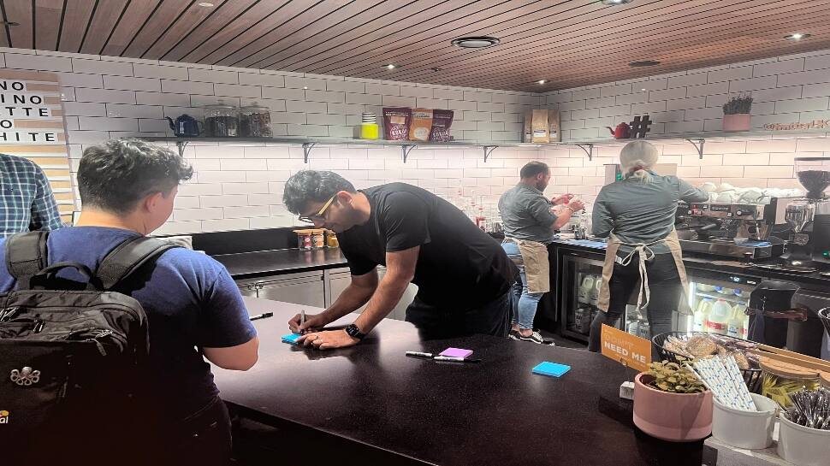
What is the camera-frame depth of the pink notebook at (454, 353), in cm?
189.1
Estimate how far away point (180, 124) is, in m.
4.078
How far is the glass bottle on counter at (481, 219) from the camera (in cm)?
562.5
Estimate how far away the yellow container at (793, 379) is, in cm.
127.0
